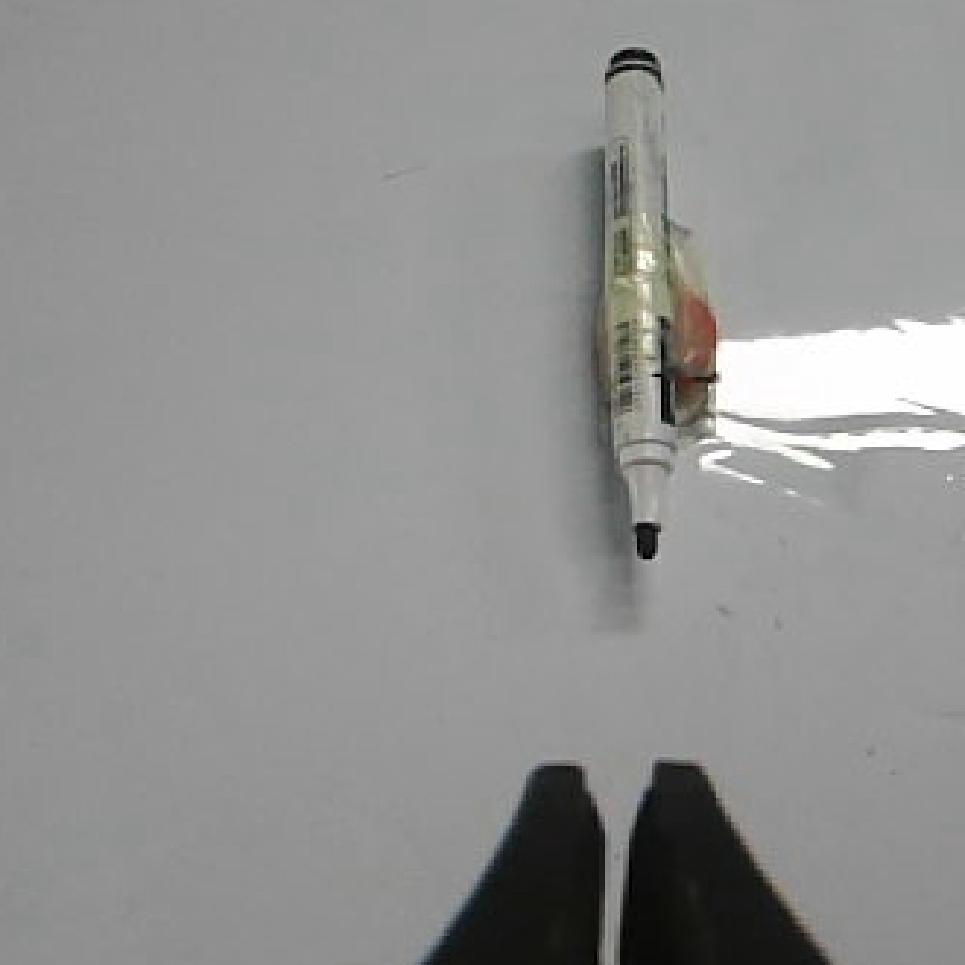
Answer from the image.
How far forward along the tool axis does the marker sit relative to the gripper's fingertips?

9.3 in along the approach axis.

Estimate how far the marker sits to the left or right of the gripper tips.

For the marker: 0.3 in to the right.

